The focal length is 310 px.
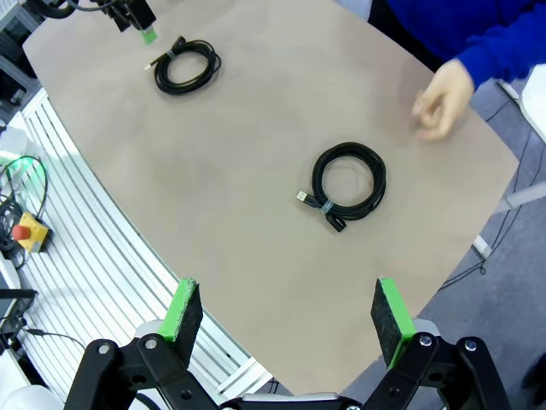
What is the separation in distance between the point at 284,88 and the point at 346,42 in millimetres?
170

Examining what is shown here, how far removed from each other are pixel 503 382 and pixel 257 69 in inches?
75.78

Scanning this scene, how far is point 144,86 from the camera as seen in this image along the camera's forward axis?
0.537m

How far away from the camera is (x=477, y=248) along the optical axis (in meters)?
1.305

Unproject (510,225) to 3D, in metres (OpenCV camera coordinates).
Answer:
(1.309, 0.068, 1.337)

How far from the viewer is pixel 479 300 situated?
1287 millimetres

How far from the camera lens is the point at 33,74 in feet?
4.686

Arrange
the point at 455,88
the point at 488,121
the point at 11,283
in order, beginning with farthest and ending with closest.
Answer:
the point at 488,121 → the point at 11,283 → the point at 455,88

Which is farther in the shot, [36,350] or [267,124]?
[36,350]

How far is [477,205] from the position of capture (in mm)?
463

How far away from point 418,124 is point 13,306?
102.6 centimetres

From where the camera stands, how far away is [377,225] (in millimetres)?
467

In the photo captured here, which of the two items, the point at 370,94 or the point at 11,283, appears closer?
the point at 370,94

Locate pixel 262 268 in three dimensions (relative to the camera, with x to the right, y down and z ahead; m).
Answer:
(-0.015, 0.085, 0.465)

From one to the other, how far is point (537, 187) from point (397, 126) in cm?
69.7

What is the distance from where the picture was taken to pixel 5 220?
2.143ft

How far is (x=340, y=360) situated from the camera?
434mm

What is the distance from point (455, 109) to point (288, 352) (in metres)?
0.458

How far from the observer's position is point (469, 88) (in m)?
0.394

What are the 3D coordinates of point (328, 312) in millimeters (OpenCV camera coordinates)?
(85, 151, 449)

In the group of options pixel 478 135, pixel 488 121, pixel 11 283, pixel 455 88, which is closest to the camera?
pixel 455 88

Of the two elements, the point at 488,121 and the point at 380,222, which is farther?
the point at 488,121

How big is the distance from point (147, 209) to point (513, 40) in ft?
2.351
